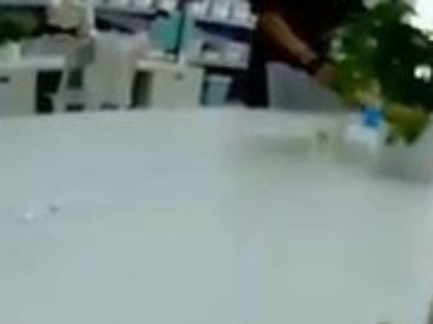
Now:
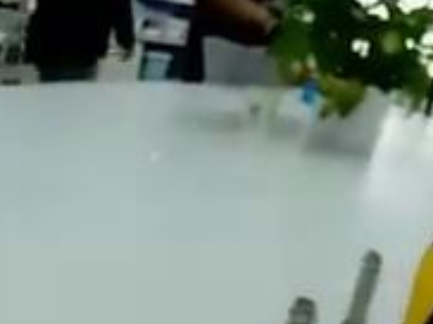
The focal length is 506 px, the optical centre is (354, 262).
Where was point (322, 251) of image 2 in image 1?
[394, 277]
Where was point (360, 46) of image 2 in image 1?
[422, 72]
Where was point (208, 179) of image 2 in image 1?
[281, 207]
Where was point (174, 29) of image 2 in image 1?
[234, 52]
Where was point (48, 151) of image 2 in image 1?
[123, 179]
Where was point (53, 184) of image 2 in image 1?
[132, 212]
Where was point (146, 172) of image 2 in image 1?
[221, 200]
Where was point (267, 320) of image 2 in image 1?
out of view
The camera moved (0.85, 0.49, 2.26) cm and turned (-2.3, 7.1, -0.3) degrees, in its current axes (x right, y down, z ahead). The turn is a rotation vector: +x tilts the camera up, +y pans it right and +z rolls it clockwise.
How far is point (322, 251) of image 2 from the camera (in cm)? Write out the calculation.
Same point in image 1: (394, 277)
Lens distortion: small
Without the rotation = (394, 277) rotated by (2.3, -7.1, 0.3) degrees = (331, 257)
Disparity in x = 331 − 322 = 9 px, too small to triangulate
Depth ≈ 46.3 cm
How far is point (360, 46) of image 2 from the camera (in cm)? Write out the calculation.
Same point in image 1: (422, 72)
Lens distortion: too large to triangulate
Depth ≈ 83.2 cm
